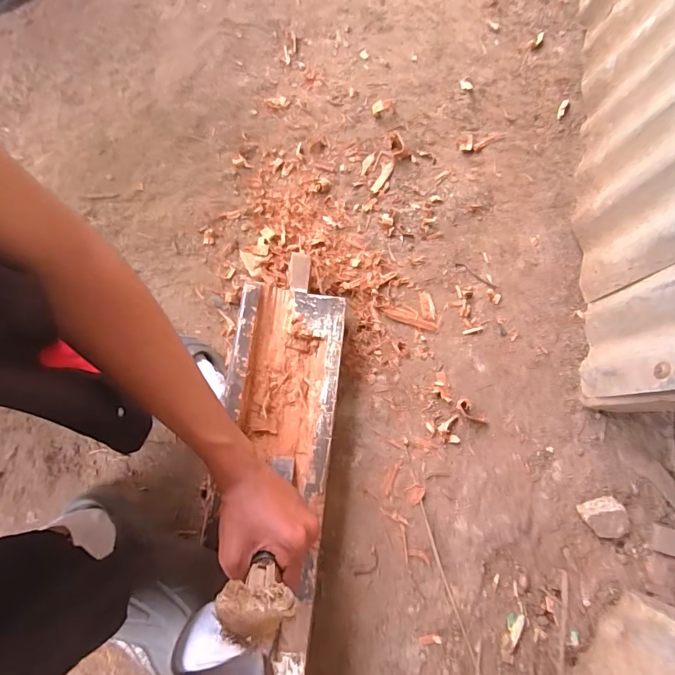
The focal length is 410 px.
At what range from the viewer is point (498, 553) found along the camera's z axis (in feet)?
1.700

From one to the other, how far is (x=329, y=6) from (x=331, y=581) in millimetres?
864

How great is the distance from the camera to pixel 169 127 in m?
0.634

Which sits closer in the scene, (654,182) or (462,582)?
(654,182)

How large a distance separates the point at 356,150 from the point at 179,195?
0.909 feet

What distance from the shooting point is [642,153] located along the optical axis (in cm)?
47.8

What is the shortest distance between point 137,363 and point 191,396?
0.051 m

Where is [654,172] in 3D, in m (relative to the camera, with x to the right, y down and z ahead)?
(0.343, -0.179, 0.446)

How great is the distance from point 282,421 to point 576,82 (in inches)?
26.83

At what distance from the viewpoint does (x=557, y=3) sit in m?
0.666

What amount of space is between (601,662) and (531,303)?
0.439 m

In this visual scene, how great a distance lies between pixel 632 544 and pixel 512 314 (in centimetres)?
32.7

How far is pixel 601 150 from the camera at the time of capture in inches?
21.60

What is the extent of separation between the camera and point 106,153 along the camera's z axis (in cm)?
62.2

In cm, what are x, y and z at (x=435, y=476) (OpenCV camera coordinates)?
(12.6, 18.0, 53.4)

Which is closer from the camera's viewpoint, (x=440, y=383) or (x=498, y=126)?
(x=440, y=383)

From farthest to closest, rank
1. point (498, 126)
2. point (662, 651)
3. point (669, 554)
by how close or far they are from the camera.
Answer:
point (498, 126) > point (669, 554) > point (662, 651)

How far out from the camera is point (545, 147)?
627 millimetres

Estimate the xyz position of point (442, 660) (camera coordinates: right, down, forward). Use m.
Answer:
(0.124, 0.380, 0.483)

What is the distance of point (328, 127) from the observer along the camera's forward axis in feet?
2.130

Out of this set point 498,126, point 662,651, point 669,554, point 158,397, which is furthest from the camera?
point 498,126

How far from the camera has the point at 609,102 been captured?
56.1cm
